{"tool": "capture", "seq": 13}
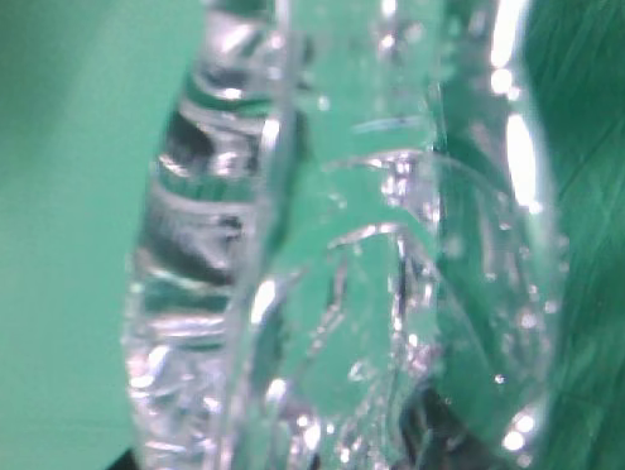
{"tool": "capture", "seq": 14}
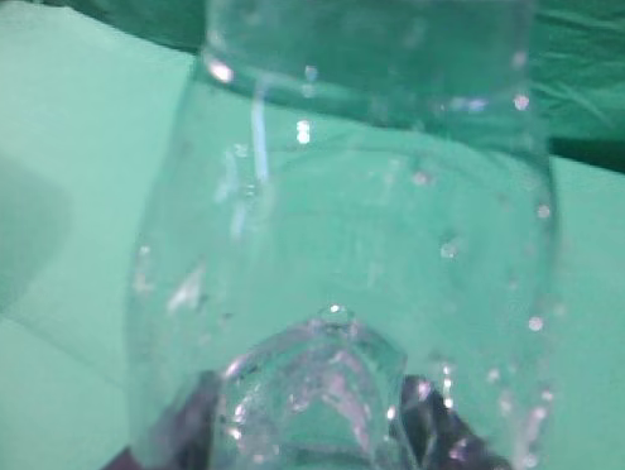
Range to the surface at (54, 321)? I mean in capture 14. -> Roughly 0.282 m.
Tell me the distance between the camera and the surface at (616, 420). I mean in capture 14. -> 0.246 m.
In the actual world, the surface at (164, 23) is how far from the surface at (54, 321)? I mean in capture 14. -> It comes to 0.473 m.
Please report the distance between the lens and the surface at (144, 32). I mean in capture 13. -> Roughly 0.204 m.
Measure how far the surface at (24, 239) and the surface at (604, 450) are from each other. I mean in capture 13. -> roughly 0.334 m
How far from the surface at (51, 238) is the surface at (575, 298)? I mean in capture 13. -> It's about 0.317 m.
